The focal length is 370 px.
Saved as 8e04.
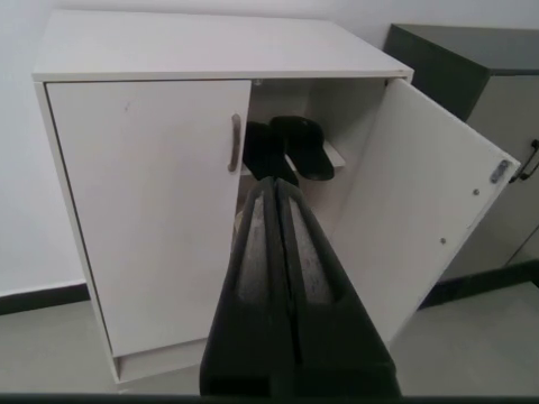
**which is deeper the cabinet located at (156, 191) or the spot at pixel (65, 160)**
The cabinet located at (156, 191).

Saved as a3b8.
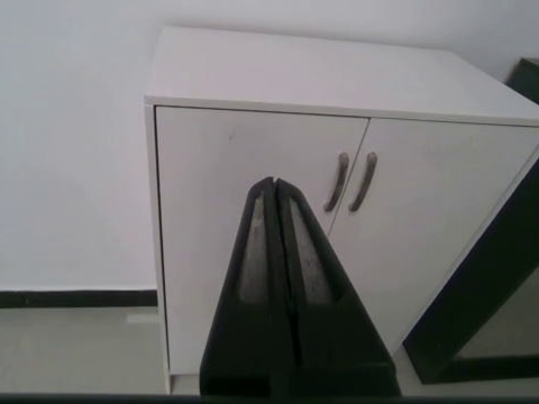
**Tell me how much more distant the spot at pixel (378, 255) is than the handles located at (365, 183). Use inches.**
4.3 inches.

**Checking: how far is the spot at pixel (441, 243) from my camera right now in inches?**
22.8 inches.

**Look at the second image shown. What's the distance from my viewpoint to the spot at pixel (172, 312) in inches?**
22.4 inches.

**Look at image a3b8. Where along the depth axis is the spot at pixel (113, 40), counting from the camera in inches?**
22.3 inches.

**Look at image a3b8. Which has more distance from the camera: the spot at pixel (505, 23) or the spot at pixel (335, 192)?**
The spot at pixel (505, 23).

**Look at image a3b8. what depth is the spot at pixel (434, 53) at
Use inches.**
24.8 inches.

